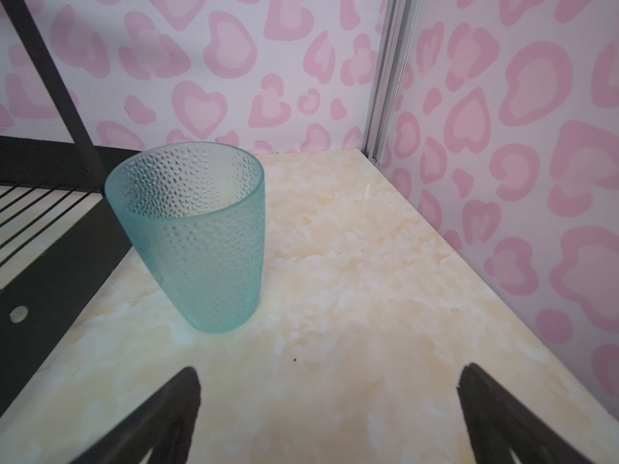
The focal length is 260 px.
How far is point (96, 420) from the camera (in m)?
0.15
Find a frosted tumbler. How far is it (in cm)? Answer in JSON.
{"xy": [191, 241], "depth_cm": 12.4}
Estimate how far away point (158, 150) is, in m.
0.16
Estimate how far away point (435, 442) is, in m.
0.16
